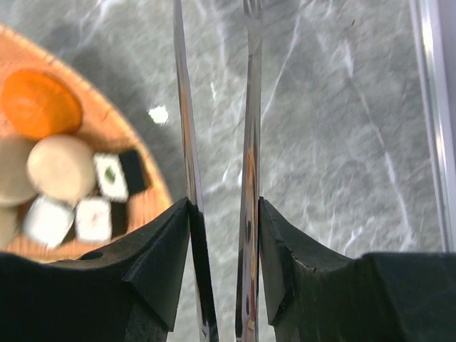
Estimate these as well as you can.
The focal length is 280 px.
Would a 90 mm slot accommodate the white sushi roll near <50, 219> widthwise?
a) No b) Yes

b)

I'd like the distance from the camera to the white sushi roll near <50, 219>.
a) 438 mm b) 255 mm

b)

